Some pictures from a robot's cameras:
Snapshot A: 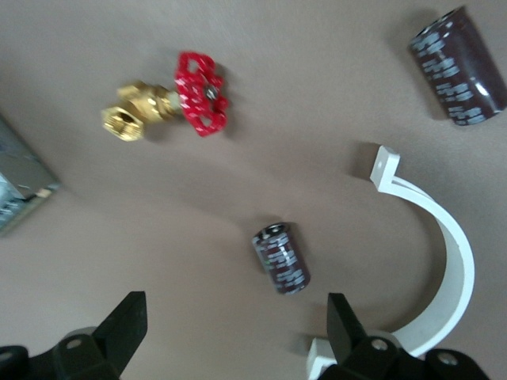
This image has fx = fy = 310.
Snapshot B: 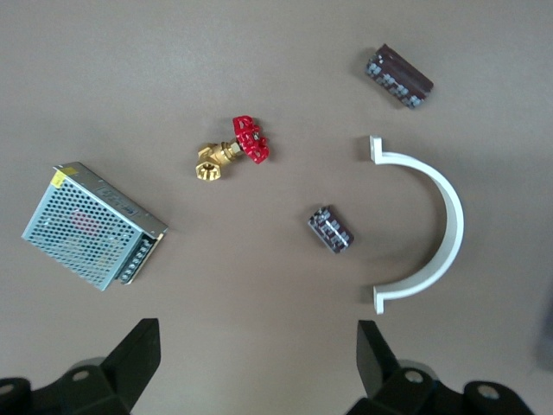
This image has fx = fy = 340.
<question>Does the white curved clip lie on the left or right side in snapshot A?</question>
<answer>right</answer>
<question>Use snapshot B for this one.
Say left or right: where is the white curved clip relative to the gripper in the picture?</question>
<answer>right</answer>
